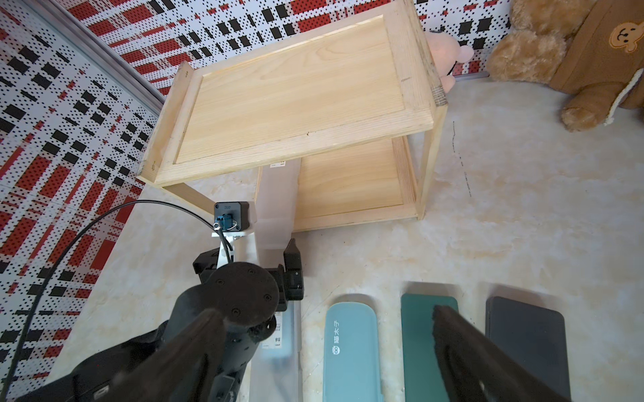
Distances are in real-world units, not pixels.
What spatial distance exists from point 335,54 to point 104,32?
1.955 feet

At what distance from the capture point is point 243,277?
7.50 inches

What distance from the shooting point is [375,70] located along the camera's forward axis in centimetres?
24.3

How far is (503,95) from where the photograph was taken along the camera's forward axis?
0.425 meters

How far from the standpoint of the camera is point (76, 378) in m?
0.155

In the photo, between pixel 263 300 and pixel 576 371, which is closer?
pixel 263 300

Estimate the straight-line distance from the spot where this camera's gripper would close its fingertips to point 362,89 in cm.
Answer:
21.4

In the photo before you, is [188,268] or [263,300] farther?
[188,268]

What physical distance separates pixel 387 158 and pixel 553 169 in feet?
0.822

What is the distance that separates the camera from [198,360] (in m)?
0.086

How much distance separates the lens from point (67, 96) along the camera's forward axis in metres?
0.515

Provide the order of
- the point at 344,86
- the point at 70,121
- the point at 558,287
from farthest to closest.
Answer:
the point at 70,121 → the point at 558,287 → the point at 344,86

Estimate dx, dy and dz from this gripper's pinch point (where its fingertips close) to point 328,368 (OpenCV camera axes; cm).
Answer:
(0.7, 16.5, 21.1)

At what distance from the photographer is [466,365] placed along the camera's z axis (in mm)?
75

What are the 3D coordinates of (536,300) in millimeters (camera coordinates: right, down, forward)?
(275, 124, 291)

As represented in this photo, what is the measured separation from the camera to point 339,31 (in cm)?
28.4

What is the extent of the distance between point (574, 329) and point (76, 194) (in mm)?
933

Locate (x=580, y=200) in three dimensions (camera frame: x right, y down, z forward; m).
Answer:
(0.370, 0.004, 0.323)

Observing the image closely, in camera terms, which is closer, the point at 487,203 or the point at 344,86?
the point at 344,86

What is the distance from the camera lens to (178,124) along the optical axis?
0.296 metres

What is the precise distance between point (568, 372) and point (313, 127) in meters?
0.363

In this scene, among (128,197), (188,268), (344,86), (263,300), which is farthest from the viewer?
(128,197)

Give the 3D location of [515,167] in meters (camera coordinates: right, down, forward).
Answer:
(0.312, -0.047, 0.366)

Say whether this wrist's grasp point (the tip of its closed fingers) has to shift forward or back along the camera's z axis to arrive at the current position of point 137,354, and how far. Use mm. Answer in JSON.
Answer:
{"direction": "forward", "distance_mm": 87}

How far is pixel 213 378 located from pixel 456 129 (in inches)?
19.05

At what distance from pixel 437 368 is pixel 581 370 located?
0.157m

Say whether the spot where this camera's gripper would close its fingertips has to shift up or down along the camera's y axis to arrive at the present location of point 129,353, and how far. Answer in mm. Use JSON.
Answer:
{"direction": "down", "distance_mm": 64}
